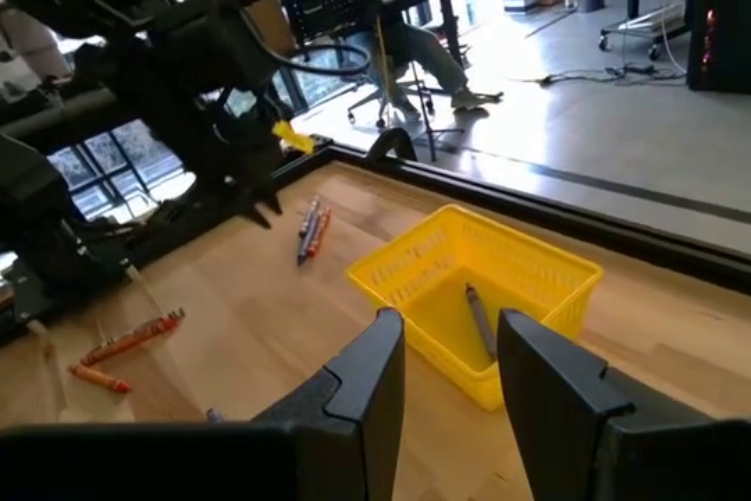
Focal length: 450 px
Query: how far to the yellow bin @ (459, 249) from the fingertips
Give it in mm. Roughly is fine. Don't use digits.
Result: two hundred eighty-seven millimetres
Query: how far to the orange-red crayon @ (82, 373) from the fingertips
Give it in mm. Roughly is fine. Don't use digits.
Result: four hundred forty-three millimetres
